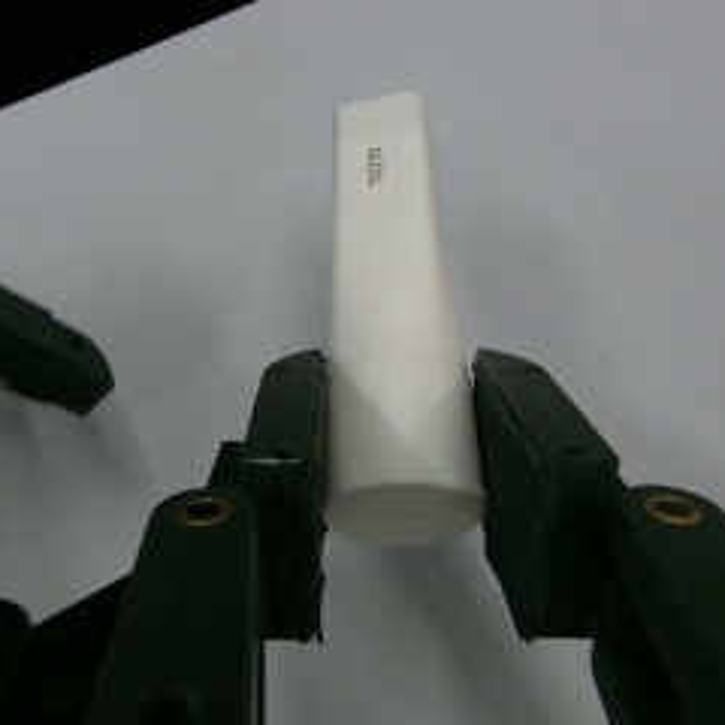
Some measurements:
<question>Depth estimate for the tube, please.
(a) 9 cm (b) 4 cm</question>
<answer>a</answer>
